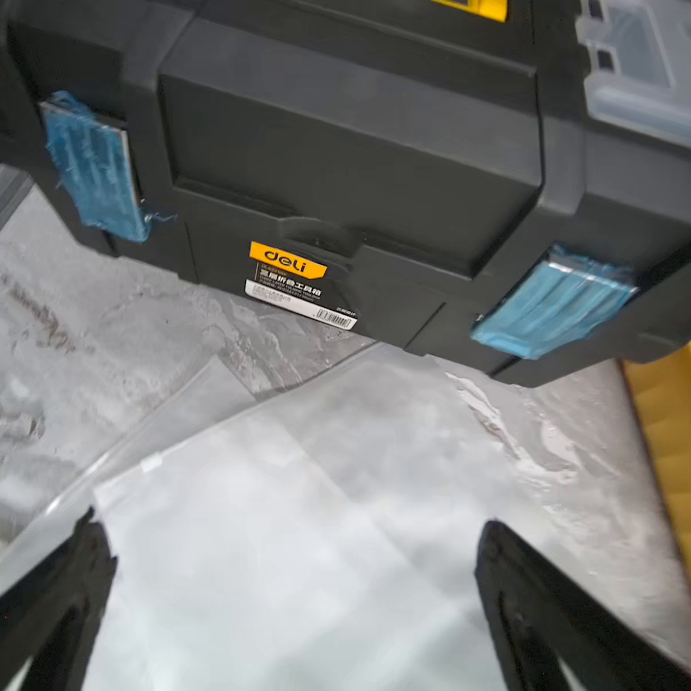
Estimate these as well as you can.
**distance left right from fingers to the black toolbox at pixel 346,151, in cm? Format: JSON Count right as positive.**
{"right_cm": 2.3}

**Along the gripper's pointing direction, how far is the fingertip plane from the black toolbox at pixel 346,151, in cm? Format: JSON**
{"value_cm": 11.6}

